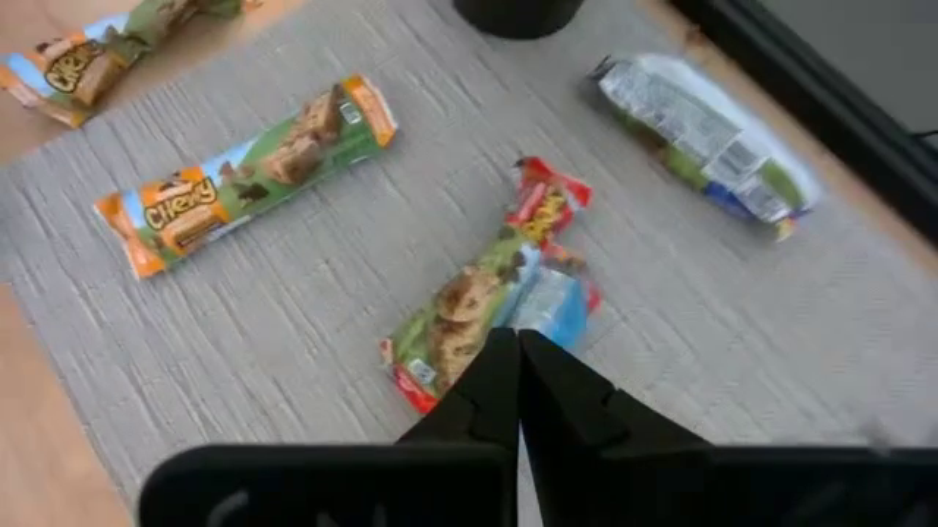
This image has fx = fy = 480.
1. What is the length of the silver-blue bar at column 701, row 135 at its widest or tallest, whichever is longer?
Maybe 12.6 cm.
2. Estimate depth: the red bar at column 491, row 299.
The camera is 20.2 cm from the red bar at column 491, row 299.
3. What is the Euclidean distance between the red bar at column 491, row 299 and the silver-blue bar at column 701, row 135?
Approximately 13.6 cm.
